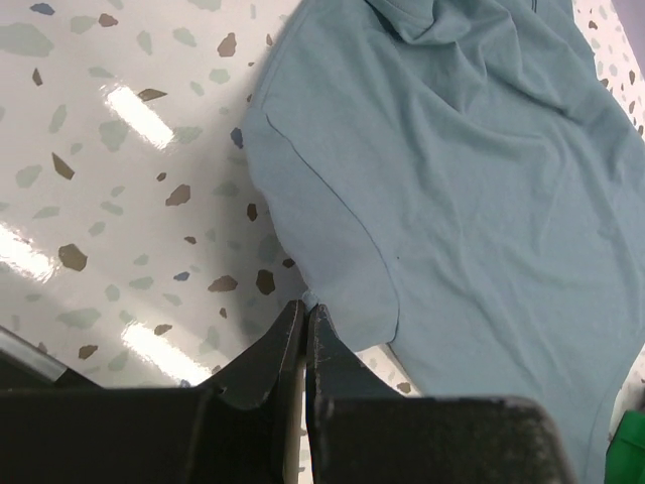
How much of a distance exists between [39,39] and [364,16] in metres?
0.241

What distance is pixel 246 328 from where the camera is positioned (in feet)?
1.034

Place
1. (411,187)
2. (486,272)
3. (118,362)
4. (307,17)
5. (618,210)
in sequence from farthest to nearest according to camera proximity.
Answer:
(618,210) > (486,272) > (411,187) > (307,17) > (118,362)

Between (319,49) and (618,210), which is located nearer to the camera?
(319,49)

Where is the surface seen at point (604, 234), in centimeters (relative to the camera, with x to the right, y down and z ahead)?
(36.4, -1.4, 51.5)

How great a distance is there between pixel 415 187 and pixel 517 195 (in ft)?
0.468

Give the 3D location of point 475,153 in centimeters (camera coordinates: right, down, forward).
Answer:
(15.1, -9.4, 40.3)

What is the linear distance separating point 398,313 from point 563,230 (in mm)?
262

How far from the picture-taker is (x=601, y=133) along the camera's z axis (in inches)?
19.40

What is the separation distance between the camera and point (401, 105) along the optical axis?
0.359m

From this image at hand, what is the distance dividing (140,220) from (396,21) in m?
0.268

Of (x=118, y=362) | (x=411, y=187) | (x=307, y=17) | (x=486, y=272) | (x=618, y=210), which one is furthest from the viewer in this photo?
(x=618, y=210)

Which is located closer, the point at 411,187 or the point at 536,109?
the point at 411,187

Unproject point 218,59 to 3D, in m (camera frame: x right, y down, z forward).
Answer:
(-0.083, -0.138, 0.291)

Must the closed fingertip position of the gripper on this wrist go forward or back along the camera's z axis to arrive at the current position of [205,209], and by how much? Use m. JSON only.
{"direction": "forward", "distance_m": 0.146}

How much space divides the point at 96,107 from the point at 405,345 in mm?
319

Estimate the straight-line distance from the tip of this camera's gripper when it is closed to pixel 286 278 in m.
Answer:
0.182

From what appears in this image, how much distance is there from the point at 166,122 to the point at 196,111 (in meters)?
0.023

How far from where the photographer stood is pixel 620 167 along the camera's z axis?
1.682ft

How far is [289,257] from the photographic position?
1.081 feet

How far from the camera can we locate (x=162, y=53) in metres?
0.273

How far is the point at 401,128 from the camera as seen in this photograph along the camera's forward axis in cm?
36.3

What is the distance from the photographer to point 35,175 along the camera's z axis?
0.805 feet

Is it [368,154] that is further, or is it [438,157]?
[438,157]

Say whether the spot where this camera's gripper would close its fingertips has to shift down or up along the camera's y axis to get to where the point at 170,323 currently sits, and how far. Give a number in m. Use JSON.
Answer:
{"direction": "down", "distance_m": 0.033}

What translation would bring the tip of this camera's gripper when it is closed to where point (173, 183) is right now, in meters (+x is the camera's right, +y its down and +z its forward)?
(-0.104, -0.069, 0.135)

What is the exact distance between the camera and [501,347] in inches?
17.09
